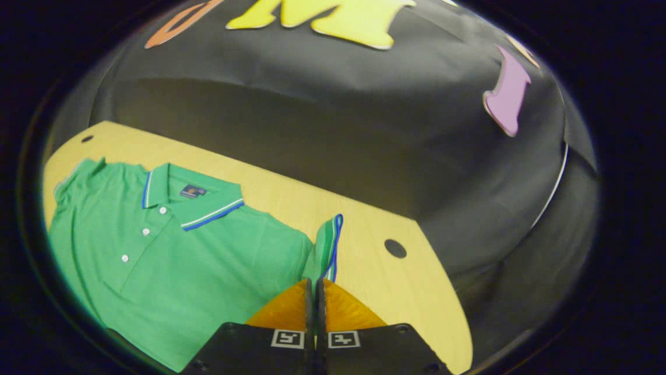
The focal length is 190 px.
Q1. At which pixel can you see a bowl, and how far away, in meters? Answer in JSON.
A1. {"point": null, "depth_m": null}

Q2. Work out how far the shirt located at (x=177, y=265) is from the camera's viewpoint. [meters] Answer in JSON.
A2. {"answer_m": 0.127}

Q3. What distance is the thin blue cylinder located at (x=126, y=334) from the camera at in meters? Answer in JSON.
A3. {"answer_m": null}

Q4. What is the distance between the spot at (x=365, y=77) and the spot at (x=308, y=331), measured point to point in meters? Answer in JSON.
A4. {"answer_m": 0.359}

